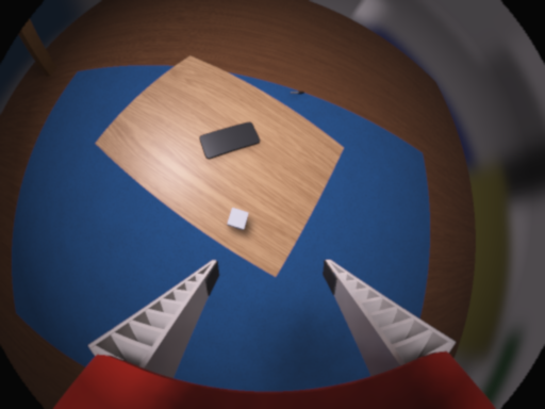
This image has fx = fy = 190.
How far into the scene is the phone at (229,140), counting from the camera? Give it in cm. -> around 43.7 cm
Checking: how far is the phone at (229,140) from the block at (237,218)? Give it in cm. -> around 19.7 cm
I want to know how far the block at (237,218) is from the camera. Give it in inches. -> around 15.0 in
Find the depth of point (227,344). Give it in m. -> around 0.351 m
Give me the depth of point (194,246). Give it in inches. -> around 15.0 in
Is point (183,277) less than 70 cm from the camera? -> yes
